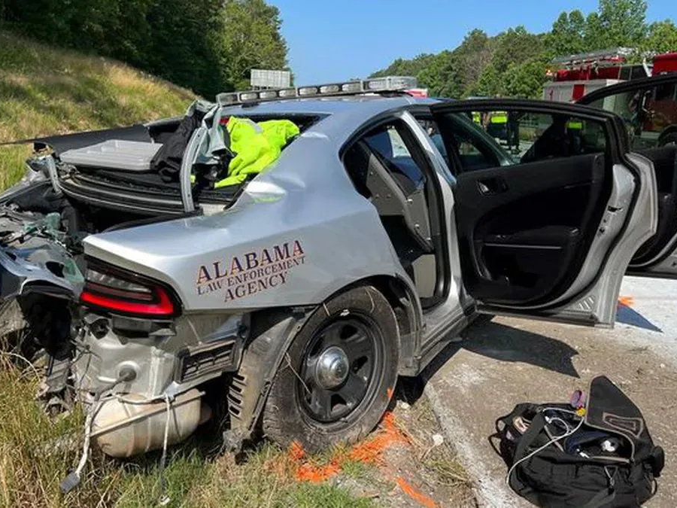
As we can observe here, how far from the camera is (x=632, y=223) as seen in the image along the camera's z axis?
10.7 feet

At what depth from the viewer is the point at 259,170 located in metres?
2.78

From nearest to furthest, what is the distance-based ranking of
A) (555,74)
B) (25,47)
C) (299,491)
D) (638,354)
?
(299,491), (638,354), (555,74), (25,47)

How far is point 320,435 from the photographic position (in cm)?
284

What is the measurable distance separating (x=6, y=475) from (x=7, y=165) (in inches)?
234

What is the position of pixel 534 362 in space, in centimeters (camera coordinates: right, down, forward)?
(127, 71, 409)

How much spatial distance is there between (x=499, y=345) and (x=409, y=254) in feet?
3.91

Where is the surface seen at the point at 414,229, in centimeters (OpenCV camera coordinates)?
(42, -13, 349)

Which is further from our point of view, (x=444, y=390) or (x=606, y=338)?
(x=606, y=338)

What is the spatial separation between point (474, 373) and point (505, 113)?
1.59 metres

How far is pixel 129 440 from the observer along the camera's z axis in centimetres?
224

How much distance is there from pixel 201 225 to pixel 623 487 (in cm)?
201

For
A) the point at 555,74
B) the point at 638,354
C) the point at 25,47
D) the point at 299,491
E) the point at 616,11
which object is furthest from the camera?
the point at 616,11

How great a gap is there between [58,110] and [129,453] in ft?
52.0

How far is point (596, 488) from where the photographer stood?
2563mm

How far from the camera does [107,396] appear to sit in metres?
2.24

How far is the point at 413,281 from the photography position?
3.46m

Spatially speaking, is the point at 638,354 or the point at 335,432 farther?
the point at 638,354

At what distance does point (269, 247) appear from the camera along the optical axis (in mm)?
2406

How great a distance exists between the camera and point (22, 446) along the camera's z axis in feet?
7.30

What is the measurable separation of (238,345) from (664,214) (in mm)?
2961

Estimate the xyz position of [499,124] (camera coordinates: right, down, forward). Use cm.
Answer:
(97, -78, 381)

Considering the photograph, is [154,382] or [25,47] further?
[25,47]
